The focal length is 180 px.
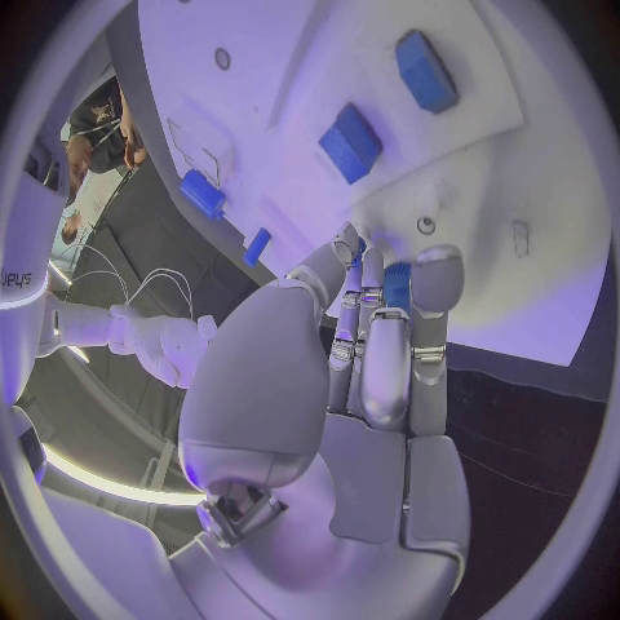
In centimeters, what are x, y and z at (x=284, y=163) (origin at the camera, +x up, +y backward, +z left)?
(8.6, -10.9, 2.1)

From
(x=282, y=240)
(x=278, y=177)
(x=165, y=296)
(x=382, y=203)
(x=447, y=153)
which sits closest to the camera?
(x=447, y=153)

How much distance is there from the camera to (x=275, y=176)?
0.126 metres

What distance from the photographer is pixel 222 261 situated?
1.194 metres

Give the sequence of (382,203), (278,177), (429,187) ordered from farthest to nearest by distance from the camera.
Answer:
(278,177), (382,203), (429,187)

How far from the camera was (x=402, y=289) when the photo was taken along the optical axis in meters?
0.117

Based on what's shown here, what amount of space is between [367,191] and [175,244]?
4.935 ft

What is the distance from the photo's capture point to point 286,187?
131mm

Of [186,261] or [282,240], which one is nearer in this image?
[282,240]

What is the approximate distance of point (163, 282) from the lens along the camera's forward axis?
1.001m

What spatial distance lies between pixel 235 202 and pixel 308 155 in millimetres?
160

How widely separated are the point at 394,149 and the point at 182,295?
1.399m

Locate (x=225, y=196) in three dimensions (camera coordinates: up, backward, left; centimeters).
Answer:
(13.3, -21.4, 12.7)

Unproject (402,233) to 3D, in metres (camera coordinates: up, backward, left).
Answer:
(0.040, -0.098, -0.056)

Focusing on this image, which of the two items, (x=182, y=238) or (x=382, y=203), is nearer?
(x=382, y=203)

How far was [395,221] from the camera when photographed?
95 millimetres

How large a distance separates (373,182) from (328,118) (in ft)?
0.115

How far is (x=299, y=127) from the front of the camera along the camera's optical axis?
0.079m

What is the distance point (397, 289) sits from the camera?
0.393 ft

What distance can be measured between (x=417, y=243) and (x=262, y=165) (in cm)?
12.8

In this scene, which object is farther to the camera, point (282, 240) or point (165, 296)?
point (165, 296)

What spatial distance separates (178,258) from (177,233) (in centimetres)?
17.2

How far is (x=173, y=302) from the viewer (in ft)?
3.424
